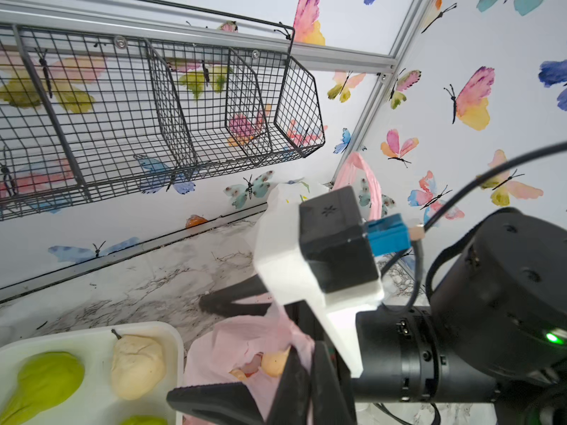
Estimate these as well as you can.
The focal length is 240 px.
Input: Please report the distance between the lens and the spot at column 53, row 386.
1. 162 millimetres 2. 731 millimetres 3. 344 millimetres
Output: 3. 344 millimetres
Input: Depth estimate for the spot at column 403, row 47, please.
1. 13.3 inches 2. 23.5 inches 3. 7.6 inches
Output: 2. 23.5 inches
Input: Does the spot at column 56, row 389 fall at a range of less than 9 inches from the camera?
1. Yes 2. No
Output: 2. No
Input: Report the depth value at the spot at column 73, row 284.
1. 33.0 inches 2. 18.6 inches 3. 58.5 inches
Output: 2. 18.6 inches
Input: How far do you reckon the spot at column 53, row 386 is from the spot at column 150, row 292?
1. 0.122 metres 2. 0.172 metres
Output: 2. 0.172 metres
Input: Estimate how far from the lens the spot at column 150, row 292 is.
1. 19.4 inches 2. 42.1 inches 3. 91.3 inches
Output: 1. 19.4 inches
